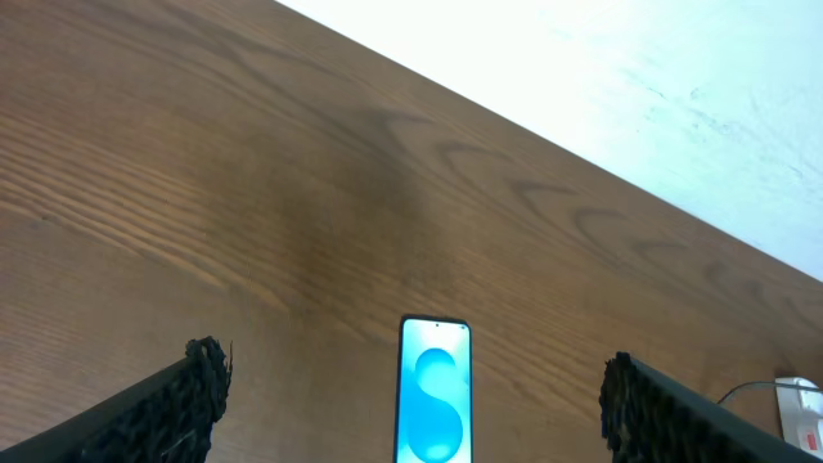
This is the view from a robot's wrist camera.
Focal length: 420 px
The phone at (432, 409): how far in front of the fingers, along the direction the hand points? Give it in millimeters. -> 207
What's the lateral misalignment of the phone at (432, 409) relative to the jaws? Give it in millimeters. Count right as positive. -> +17
